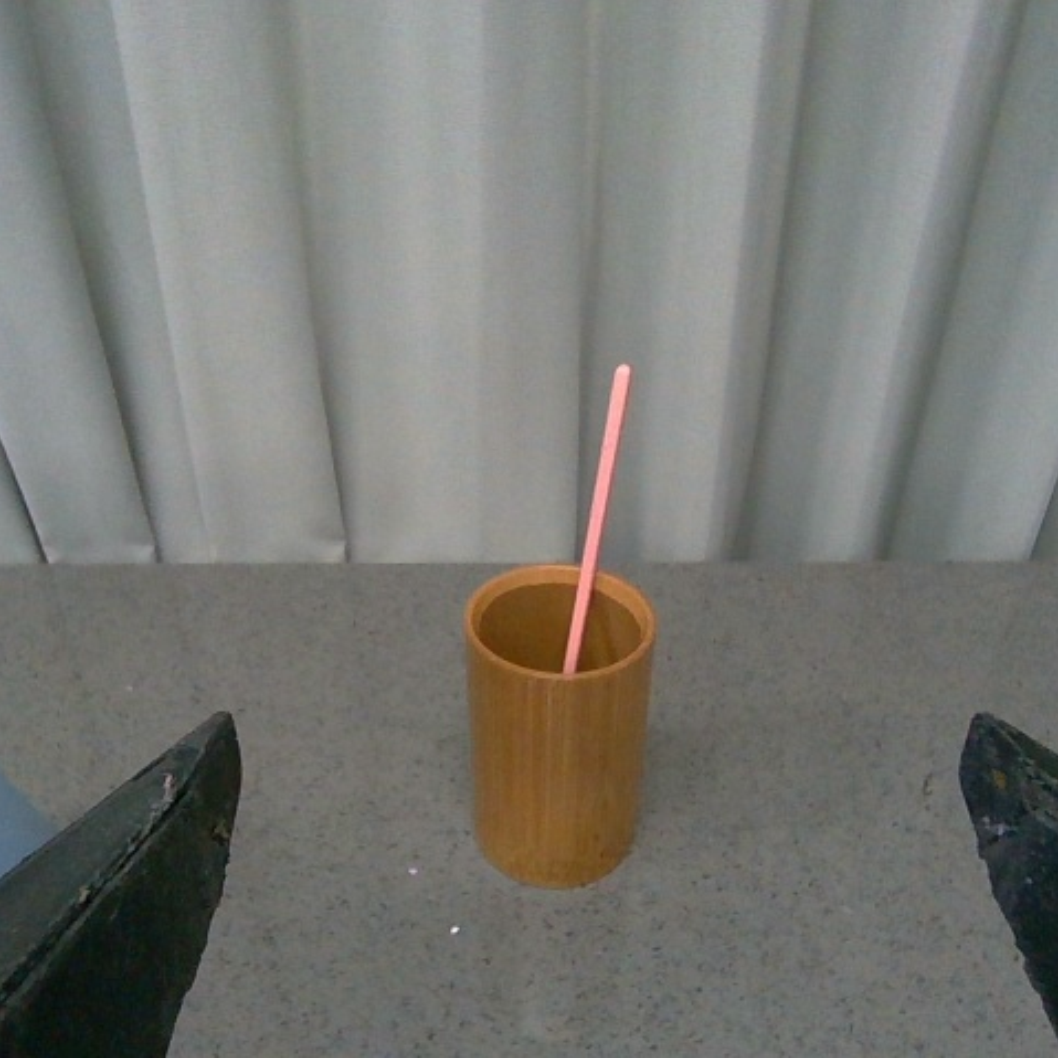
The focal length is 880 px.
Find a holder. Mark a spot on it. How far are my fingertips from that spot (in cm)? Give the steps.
Where the fingertips would meet: pixel (580, 736), depth: about 10.0 cm
Holder: pixel (559, 760), depth: about 36.7 cm
Forward = object depth - fingertip depth = 36.7 - 10.0 = 26.7 cm
Right of the fingertips: about 1.2 cm
Down from the fingertips: about 7.0 cm
Total distance = sqrt(forward^2 + right^2 + down^2) = sqrt(26.7^2 + 1.2^2 + 7.0^2) = 27.6 cm
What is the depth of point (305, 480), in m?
0.622
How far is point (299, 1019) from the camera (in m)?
0.358
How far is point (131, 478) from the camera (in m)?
0.631
